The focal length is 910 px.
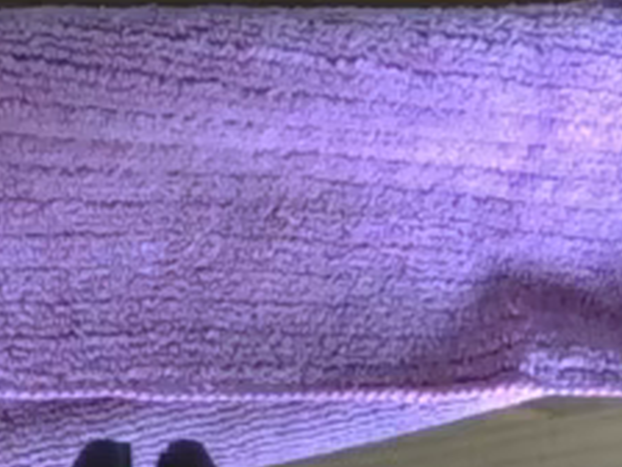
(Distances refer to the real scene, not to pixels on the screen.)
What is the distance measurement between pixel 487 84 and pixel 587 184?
4.2 cm

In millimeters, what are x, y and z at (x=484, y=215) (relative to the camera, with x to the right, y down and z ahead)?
(40, -5, 228)

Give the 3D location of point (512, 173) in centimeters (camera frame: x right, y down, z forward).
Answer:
(4.6, -1.5, 22.7)

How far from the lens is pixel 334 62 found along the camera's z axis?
194 millimetres

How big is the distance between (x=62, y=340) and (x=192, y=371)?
30mm

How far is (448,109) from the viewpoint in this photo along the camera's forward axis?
8.27 inches

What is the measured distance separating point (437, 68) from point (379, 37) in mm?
15

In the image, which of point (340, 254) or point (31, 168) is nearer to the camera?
point (31, 168)

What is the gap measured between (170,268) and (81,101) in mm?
43

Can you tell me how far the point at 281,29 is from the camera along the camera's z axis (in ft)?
0.624

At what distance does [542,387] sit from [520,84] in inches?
2.78

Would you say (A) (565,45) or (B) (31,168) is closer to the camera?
(B) (31,168)

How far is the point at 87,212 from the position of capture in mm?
186

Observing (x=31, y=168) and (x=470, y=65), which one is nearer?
(x=31, y=168)

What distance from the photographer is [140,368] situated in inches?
7.63

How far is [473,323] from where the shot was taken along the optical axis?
22.6cm

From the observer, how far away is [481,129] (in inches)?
8.54

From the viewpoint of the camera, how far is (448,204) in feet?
0.730

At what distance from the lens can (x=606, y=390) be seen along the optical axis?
0.229m

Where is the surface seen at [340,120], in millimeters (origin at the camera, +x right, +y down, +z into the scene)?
(6, -25, 200)
